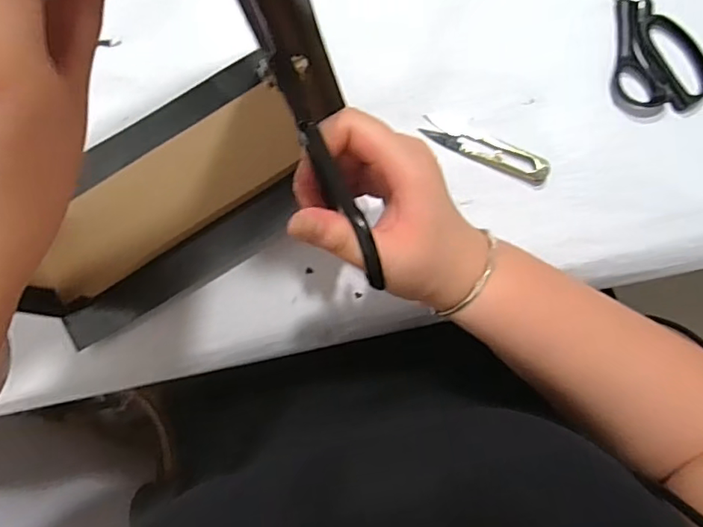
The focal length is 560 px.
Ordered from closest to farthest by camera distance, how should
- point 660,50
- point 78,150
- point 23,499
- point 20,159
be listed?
point 20,159 < point 78,150 < point 660,50 < point 23,499

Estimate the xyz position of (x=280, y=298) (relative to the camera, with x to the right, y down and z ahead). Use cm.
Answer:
(-5.4, 2.5, 43.2)

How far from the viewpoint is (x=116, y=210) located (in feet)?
1.420

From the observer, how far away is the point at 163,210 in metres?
0.434

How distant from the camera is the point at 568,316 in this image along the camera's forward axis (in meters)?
0.348

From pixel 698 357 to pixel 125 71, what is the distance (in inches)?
18.62

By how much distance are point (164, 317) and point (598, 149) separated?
0.359 m

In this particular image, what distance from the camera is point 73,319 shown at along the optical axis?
430 millimetres

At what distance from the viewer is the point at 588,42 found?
423 mm

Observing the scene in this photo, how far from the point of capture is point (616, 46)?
42.4 cm

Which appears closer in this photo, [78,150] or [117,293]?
[78,150]

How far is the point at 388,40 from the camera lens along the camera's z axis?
1.428 ft

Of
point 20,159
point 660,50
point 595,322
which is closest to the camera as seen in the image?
point 20,159

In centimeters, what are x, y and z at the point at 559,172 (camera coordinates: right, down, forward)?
(16.3, -7.2, 42.8)

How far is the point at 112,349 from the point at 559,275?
12.97 inches

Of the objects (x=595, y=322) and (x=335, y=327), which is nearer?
(x=595, y=322)

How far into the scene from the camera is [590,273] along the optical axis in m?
0.432

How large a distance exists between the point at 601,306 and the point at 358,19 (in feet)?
0.928

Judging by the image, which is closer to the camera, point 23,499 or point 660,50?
point 660,50

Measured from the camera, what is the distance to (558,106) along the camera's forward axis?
42.6cm

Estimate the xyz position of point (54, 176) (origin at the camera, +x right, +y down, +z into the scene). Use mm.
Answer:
(-94, -28, 179)

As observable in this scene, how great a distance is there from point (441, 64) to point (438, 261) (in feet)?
0.637

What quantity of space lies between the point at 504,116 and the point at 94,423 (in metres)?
0.862
